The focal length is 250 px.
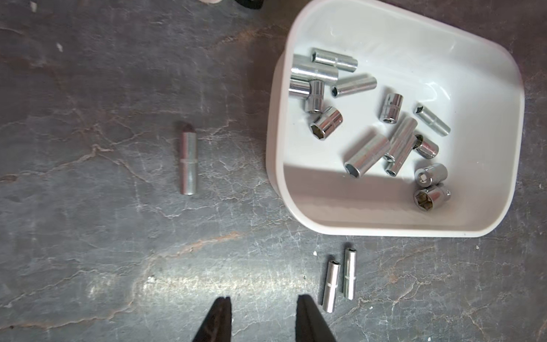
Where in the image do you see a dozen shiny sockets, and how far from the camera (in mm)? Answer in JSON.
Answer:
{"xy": [367, 153], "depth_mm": 249}

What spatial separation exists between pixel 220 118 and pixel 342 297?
0.703 ft

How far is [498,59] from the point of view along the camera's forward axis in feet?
0.778

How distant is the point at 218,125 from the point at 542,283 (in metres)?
0.507

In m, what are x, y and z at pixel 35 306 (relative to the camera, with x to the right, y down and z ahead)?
(-0.179, 0.096, 0.180)

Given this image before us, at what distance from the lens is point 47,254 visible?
0.180 meters

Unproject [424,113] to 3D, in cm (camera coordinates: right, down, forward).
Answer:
(16.7, -6.0, 28.0)

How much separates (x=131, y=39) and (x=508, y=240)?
1.631ft

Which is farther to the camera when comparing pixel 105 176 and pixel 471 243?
pixel 471 243

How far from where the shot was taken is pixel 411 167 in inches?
11.26

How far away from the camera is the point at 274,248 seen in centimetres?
24.1

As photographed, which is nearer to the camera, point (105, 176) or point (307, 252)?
point (105, 176)

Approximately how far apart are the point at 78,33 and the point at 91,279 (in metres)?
0.178

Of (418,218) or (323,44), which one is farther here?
(418,218)

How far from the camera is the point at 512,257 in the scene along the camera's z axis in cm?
35.6

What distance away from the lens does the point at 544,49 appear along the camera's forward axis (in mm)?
352

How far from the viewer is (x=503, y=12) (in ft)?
1.059

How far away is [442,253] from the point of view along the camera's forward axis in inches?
12.33
